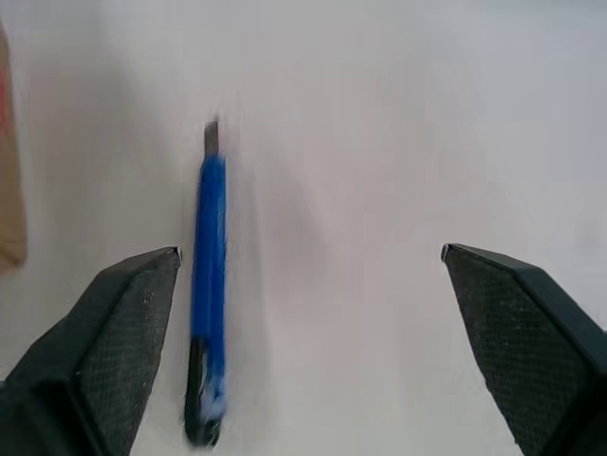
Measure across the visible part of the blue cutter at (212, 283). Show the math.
Actual size ≈ 1.4 cm
Opposite edges: (191, 283), (225, 283)
Apparent size = 225 − 191 = 34 px
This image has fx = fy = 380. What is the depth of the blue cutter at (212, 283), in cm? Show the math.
Distance = focal length × actual size ÷ apparent size = 380 × 1.4 ÷ 34 = 15.6 cm
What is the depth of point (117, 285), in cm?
7.1
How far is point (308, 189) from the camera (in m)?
0.192
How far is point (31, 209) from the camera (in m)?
0.162
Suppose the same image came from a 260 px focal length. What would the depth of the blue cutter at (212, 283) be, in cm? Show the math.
Distance = focal length × actual size ÷ apparent size = 260 × 1.4 ÷ 34 = 10.7 cm
